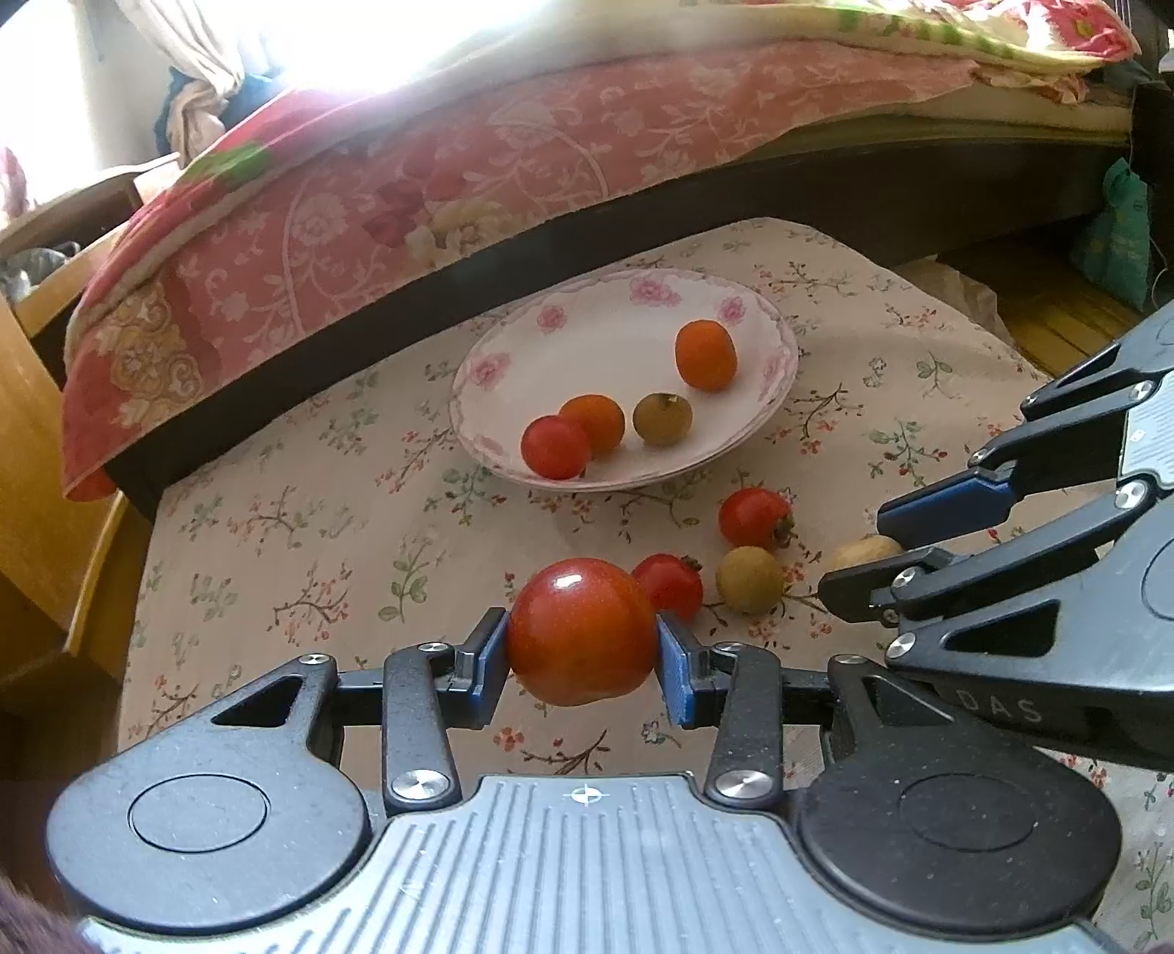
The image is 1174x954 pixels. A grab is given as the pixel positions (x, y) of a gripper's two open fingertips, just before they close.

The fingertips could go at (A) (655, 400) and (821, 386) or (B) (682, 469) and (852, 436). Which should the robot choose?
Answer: A

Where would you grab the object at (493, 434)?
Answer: [[656, 376], [801, 350]]

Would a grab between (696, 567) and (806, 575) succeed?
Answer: Yes

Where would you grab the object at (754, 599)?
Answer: [[690, 554], [814, 562]]

